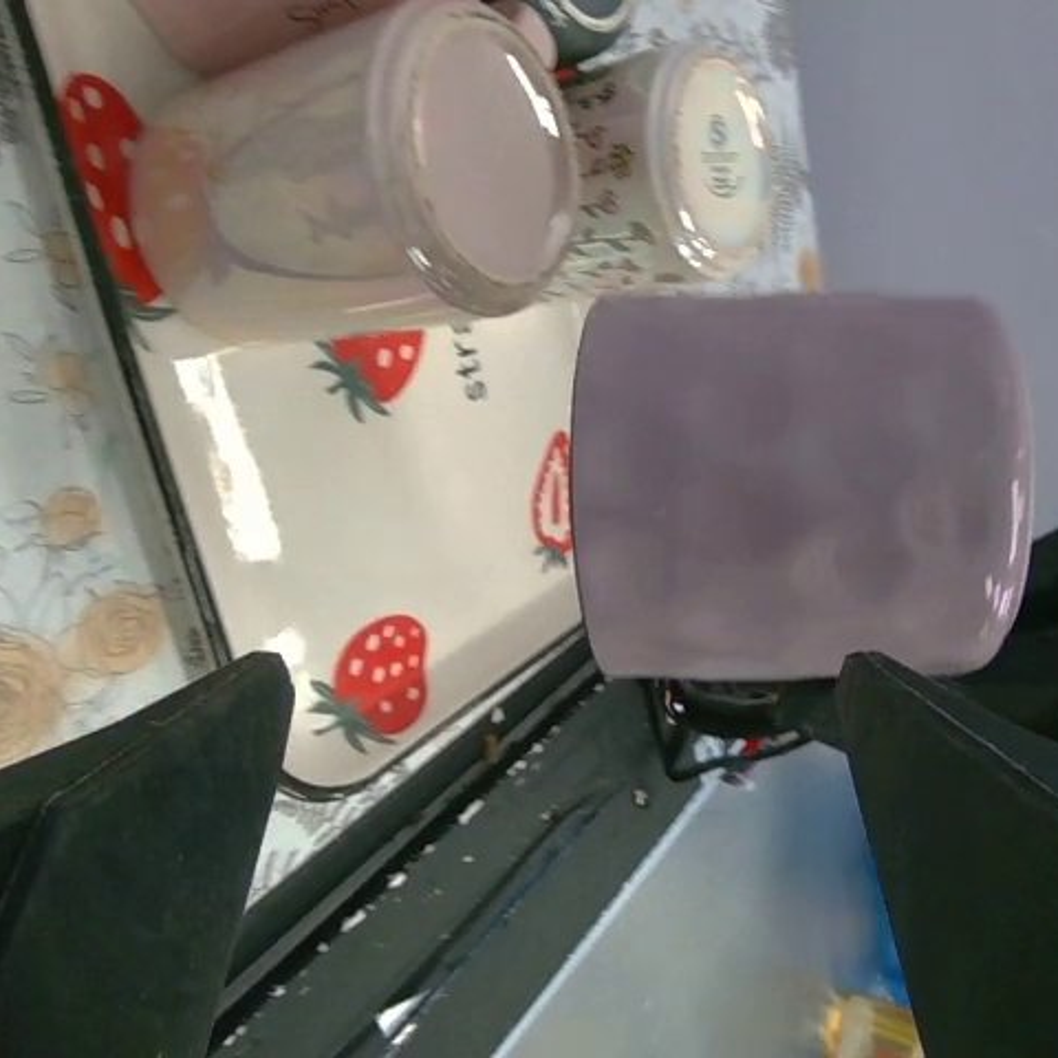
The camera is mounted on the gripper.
Width-wise, the mug @ (801, 486) comes in at 3.4 in.
Along the camera's viewing axis, the mug @ (801, 486) is 7.2 in out.
